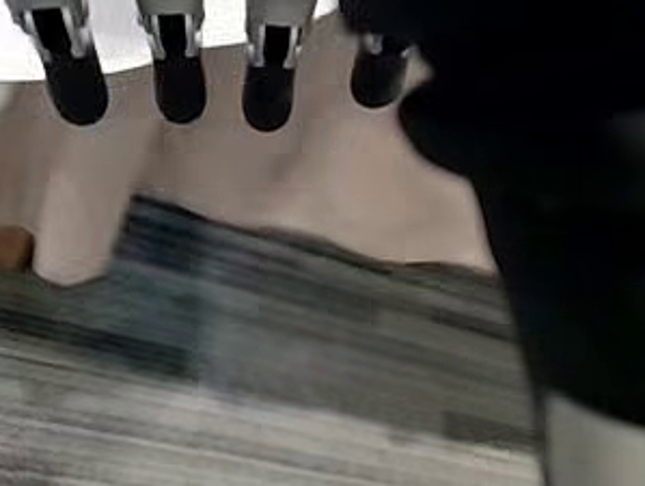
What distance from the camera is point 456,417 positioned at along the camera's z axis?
0.757 metres

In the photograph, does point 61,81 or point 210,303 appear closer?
point 61,81

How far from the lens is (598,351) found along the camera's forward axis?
0.071 meters

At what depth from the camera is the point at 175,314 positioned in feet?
2.059

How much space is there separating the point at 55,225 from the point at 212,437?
11.41 inches

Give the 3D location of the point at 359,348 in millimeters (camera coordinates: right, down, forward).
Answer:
(35, 109, 718)

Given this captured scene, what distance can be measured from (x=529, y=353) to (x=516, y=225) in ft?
0.055

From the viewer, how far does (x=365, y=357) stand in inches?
28.37

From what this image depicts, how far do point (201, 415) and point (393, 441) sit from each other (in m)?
0.209

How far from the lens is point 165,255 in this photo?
0.634 metres

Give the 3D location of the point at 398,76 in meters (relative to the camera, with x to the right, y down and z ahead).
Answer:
(0.020, -0.045, 0.177)

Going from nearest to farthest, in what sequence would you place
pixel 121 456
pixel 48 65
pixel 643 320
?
pixel 643 320
pixel 48 65
pixel 121 456

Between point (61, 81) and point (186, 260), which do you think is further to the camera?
point (186, 260)

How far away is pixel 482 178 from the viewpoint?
0.069m

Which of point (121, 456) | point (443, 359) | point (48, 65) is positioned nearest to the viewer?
point (48, 65)

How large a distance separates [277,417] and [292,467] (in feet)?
0.154

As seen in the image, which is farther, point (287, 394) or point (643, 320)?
point (287, 394)

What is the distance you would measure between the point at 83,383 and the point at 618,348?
571mm

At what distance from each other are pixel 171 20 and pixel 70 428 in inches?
19.78

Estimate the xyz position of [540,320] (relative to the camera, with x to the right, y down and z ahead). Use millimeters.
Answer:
(22, 8, 74)

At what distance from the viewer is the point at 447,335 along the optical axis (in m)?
0.776

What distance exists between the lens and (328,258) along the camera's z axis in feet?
2.380

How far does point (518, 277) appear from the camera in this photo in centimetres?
7.4
